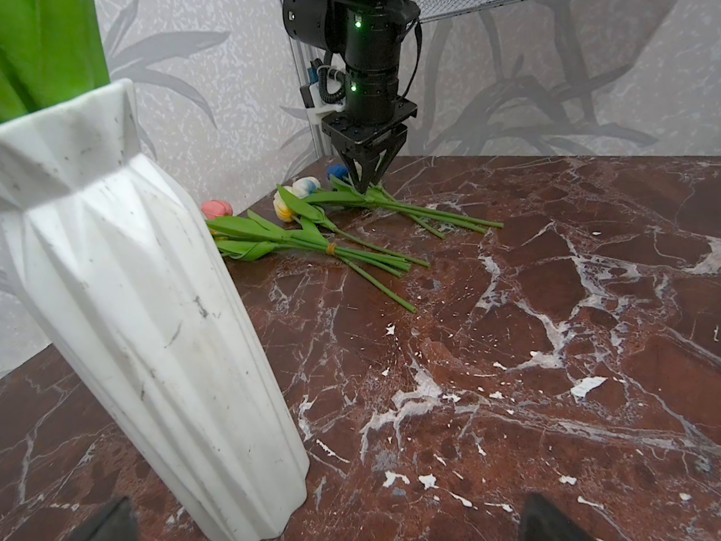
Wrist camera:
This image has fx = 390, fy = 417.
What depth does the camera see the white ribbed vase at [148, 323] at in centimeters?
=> 15.1
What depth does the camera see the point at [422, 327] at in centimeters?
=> 36.7
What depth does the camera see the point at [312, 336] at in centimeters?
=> 38.5
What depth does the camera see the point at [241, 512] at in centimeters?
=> 21.8
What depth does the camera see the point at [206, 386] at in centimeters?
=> 17.5
